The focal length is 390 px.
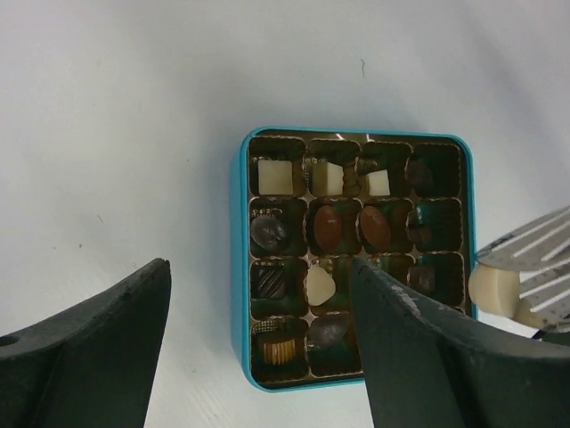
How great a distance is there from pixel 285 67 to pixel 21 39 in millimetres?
204

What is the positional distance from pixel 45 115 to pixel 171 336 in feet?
0.633

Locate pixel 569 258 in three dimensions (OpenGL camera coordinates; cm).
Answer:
(11.9, -1.9, -16.7)

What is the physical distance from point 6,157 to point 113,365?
0.255m

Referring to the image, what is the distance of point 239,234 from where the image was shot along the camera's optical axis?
0.913 feet

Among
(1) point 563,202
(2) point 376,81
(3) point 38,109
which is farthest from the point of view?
(1) point 563,202

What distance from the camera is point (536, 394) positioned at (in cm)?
5.2

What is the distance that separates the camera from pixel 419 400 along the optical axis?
0.083 m

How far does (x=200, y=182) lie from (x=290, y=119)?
0.306 feet

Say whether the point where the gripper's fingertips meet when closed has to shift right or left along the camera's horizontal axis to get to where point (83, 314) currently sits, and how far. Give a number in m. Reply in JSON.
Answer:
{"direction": "left", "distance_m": 0.037}

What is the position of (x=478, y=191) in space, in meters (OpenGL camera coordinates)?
(0.183, 0.022, -0.375)

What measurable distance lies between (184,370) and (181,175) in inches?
6.04

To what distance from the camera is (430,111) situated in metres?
0.364

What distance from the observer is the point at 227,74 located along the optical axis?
315 mm

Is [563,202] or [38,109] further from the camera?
[563,202]

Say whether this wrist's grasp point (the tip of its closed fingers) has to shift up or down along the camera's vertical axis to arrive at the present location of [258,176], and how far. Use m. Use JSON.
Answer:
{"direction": "up", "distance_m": 0.047}

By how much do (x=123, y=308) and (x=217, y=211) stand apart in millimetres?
216

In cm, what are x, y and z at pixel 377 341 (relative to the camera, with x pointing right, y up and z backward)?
(2.6, -3.7, -11.2)

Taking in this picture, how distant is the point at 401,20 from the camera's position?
1.182ft

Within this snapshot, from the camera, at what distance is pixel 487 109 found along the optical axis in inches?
15.00

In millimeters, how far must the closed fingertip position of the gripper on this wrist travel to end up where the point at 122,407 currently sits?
69

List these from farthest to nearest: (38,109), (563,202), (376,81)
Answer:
(563,202), (376,81), (38,109)

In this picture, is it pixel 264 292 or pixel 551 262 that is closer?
pixel 551 262

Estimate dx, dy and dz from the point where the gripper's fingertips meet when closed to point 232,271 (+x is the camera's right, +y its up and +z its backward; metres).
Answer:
(-0.032, -0.026, -0.154)

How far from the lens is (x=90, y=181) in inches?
11.15

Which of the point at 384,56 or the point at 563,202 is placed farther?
the point at 563,202

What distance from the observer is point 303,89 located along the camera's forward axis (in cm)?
33.2
